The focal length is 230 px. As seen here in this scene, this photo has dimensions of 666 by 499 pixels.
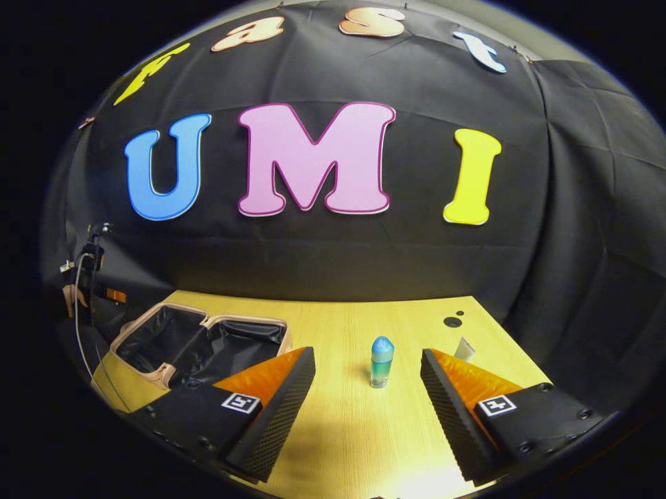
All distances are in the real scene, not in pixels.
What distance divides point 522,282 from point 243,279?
1030 millimetres

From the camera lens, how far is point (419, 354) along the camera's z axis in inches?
17.52

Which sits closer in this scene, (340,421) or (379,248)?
(340,421)

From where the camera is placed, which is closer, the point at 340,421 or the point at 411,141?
the point at 340,421

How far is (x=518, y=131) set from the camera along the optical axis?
42.3 cm

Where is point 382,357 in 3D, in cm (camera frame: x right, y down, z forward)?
(7.5, 19.7, 31.4)

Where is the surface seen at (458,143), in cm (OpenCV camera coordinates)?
(31.3, -32.1, 45.3)

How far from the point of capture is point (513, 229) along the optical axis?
1.823 ft

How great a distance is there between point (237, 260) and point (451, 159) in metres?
0.659

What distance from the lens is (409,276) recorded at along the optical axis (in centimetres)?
63.1

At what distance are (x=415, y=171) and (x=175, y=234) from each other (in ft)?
2.238

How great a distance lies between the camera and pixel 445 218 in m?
0.539

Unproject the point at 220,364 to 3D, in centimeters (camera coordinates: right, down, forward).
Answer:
(-27.5, 29.6, 41.0)

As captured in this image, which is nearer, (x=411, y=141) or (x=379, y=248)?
(x=411, y=141)

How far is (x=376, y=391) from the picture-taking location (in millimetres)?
351

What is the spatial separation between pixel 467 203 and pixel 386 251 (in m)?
0.279

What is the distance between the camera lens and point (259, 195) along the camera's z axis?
0.497 meters

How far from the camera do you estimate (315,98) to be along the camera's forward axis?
0.405 metres

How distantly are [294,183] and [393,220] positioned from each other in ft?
0.861

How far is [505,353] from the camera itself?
1.230 feet

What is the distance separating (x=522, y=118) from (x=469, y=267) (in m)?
0.632
